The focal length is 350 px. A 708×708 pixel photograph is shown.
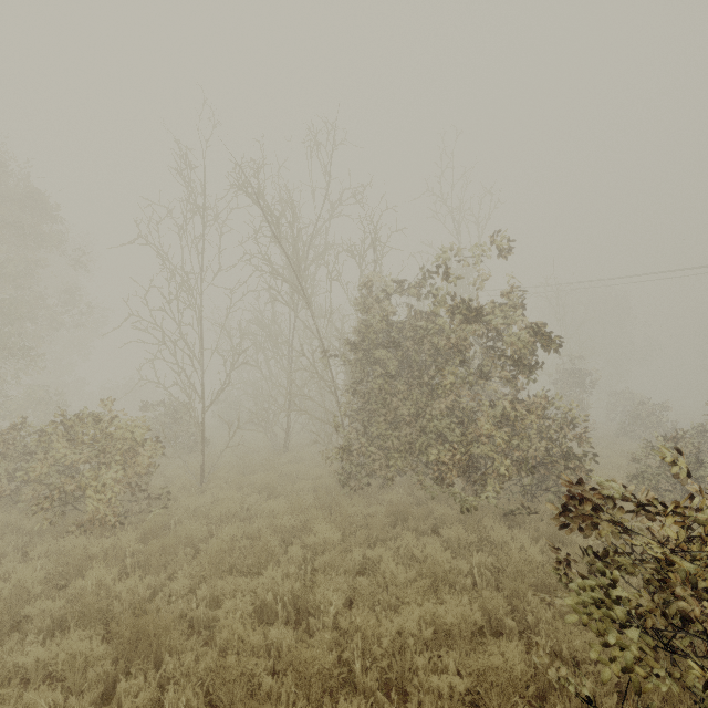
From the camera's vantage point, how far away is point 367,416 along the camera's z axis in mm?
9852

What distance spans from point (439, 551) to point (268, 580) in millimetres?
2806

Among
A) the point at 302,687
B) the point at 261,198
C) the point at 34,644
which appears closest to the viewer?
the point at 302,687

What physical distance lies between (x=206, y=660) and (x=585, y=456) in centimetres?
845

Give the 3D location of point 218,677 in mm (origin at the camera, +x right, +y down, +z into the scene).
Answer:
(-1479, 3531, 3863)

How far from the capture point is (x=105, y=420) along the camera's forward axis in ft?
27.8

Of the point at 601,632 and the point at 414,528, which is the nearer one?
the point at 601,632

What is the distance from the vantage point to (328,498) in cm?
920

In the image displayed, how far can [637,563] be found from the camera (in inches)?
124

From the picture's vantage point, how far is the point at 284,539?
7504mm

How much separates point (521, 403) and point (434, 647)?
5.89m

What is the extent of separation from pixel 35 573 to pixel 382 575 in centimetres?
544

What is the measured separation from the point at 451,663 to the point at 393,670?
0.66 m

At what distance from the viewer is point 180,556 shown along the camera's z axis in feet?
20.7

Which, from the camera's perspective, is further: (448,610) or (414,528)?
(414,528)

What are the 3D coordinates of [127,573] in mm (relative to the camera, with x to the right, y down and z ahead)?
(-4054, 3935, 6344)

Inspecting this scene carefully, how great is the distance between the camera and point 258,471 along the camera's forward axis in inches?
498

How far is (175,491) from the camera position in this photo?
373 inches

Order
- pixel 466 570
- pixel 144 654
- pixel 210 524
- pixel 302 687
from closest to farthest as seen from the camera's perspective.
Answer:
pixel 302 687
pixel 144 654
pixel 466 570
pixel 210 524

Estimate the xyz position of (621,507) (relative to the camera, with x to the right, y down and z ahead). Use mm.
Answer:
(2360, 1353, 3127)

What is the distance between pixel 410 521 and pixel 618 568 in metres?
5.01

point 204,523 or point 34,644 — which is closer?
point 34,644

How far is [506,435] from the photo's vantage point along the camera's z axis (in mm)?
7492
